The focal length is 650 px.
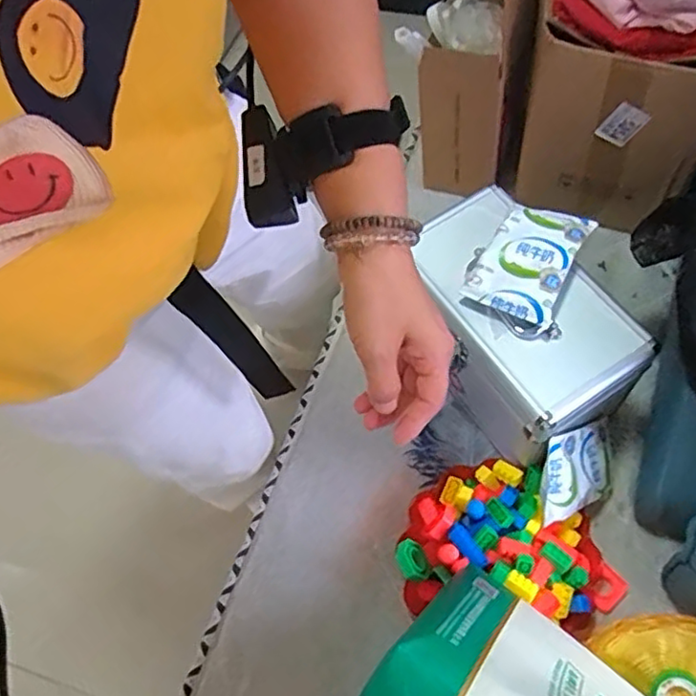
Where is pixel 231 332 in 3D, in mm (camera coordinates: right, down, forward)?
(-100, -14, 573)

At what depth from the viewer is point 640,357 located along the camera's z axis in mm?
661

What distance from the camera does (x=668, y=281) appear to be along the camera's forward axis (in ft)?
2.971

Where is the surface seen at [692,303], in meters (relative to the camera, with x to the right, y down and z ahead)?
(0.358, -0.046, 0.664)

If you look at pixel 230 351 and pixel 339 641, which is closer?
pixel 230 351

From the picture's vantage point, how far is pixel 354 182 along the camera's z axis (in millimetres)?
373

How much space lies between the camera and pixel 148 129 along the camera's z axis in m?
0.277

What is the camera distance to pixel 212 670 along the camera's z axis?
740mm

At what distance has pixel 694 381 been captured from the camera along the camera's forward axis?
2.228 ft

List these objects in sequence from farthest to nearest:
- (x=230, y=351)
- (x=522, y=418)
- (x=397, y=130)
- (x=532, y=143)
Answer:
(x=532, y=143)
(x=522, y=418)
(x=230, y=351)
(x=397, y=130)

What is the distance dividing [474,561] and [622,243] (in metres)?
0.552

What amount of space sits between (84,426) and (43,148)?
45.5cm

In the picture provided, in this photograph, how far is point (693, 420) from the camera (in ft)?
2.238

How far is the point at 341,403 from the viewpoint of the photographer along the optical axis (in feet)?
2.832

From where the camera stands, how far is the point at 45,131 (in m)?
0.225

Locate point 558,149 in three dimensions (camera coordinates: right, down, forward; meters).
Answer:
(0.290, -0.273, 0.882)

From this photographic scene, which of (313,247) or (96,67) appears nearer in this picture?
(96,67)

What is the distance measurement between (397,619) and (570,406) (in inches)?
12.15

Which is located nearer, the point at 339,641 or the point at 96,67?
the point at 96,67

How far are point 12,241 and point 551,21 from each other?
70.0 centimetres

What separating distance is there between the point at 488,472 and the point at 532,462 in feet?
0.169

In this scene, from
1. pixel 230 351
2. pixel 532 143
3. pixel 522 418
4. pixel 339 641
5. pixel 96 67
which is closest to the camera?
pixel 96 67

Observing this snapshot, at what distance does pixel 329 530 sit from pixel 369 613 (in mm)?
106
